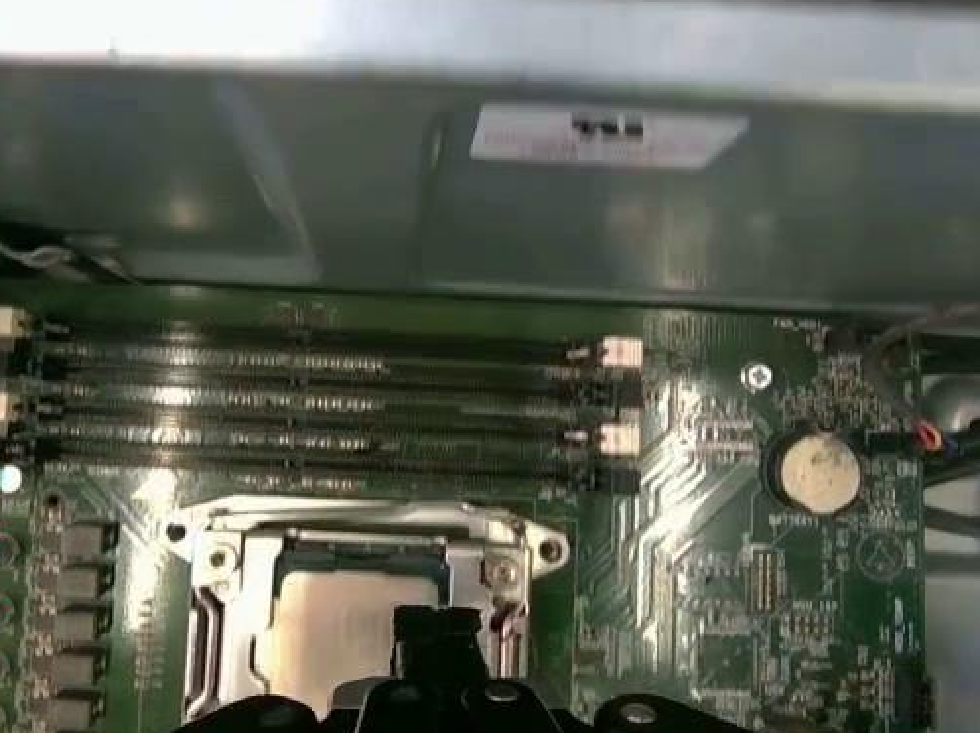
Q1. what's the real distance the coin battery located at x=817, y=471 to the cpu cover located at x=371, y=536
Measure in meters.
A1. About 0.112 meters.

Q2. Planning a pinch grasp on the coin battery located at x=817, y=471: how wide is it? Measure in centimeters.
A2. About 2.1 centimeters.

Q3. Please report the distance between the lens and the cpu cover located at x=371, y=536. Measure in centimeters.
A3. About 19.4 centimeters.

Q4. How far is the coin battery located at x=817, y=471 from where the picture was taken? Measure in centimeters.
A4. About 19.3 centimeters.

